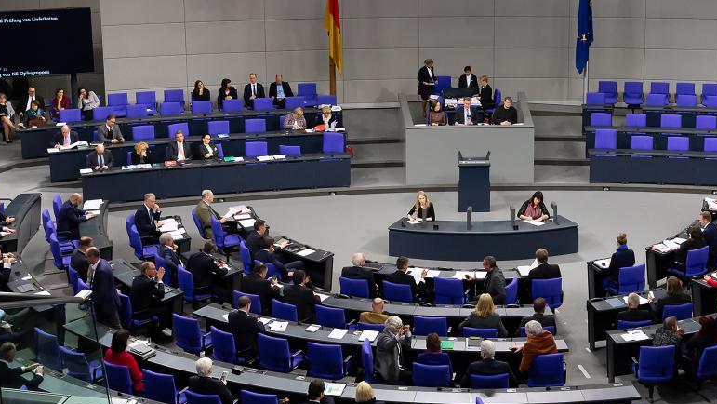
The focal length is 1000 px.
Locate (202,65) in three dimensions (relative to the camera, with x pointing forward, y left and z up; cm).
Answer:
(2452, 384, 335)

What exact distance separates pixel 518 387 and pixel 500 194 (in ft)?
33.0

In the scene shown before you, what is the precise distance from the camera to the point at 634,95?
24613 millimetres

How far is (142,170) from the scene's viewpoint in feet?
64.4

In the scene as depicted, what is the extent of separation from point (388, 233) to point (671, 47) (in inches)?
435

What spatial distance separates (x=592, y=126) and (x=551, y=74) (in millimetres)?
3621

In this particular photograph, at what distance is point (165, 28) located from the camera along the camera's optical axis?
79.2ft

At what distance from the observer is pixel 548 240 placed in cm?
1649

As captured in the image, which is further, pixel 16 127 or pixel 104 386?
pixel 16 127

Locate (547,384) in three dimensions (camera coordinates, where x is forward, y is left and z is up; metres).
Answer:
(11.13, -2.11, -2.04)

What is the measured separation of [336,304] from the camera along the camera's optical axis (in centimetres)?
1311

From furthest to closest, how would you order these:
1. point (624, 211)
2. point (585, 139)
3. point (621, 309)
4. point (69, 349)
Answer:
1. point (585, 139)
2. point (624, 211)
3. point (621, 309)
4. point (69, 349)

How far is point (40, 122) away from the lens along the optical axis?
73.8ft

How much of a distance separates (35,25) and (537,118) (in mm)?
12088

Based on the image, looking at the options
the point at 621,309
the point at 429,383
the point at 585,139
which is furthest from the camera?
the point at 585,139

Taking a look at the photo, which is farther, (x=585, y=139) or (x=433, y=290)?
(x=585, y=139)

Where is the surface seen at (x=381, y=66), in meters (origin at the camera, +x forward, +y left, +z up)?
(25.44, -0.59, 3.45)

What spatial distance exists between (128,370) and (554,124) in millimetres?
15562

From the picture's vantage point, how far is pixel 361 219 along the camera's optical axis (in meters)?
19.0

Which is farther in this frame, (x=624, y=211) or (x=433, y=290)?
(x=624, y=211)

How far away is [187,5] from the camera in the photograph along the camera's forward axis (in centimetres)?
2411

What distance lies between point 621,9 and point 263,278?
15126mm

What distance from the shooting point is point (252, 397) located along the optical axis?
9.88 metres
